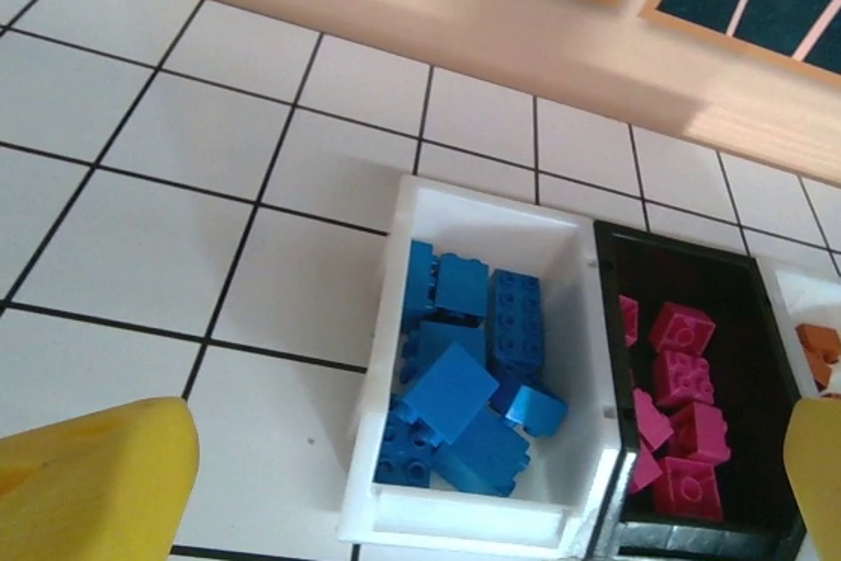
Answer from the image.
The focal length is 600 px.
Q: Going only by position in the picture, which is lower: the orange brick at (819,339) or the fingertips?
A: The fingertips.
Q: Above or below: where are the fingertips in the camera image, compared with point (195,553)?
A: Above.
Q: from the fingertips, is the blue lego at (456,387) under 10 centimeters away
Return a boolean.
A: False
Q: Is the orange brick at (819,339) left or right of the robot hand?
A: Right.
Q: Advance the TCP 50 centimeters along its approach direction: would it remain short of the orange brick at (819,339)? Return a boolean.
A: False
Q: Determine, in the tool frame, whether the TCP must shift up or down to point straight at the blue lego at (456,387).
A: Down.
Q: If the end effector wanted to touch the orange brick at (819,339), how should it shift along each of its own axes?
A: 24.4 centimeters right, then 20.5 centimeters down, then 28.0 centimeters forward.
